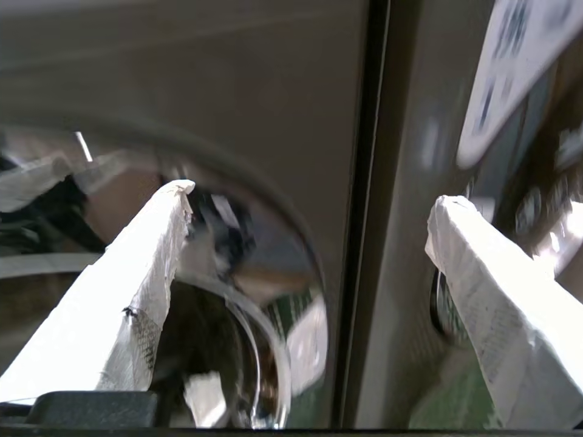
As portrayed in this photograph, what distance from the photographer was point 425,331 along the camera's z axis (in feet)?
1.916

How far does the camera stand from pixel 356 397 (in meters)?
0.621

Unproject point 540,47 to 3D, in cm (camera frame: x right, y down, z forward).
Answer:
(21.7, -14.9, 35.2)

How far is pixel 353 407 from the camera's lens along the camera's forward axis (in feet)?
2.124

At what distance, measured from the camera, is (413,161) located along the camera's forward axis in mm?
361

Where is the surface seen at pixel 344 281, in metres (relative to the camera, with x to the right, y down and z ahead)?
(0.060, 0.074, 0.462)

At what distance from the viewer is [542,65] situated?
1.214 feet

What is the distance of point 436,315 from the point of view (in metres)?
0.551

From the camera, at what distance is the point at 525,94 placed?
0.379 metres

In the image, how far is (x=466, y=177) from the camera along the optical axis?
1.316 feet

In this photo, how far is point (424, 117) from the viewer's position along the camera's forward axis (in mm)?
334

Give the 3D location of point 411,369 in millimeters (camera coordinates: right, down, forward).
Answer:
(193, 245, 640)
